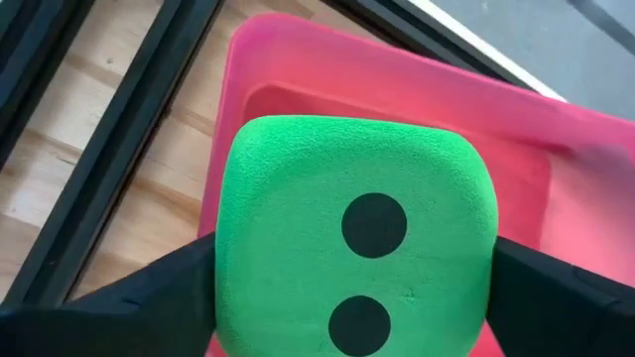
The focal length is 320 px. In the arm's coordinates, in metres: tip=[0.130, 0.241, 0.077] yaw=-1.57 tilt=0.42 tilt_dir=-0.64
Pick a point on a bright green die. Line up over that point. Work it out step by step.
Bright green die: pixel (357, 248)
Spot straight below the gripper: (349, 237)
Error right in the picture ≈ -0.007 m, after correcting for the viewing angle (in raw pixels, the point is right of the landing spot)
Error up in the picture ≈ 0.002 m
Picture right, in the arm's axes = (cos(yaw), sin(yaw)) = (cos(-1.57), sin(-1.57)) = (0.001, -1.000)
Picture up, in the arm's axes = (-sin(yaw), cos(yaw)) = (1.000, 0.001)
Move = error right × picture right + error up × picture up = -0.007 × (0.001, -1.000) + 0.002 × (1.000, 0.001) = (0.002, 0.007) m
Target = tip + move = (0.130, 0.241) + (0.002, 0.007) = (0.132, 0.248) m
Length of the move = √(0.002² + 0.007²) = 0.007 m
Lined up to begin with (within 0.02 m)? 0.007 < 0.02, so yes
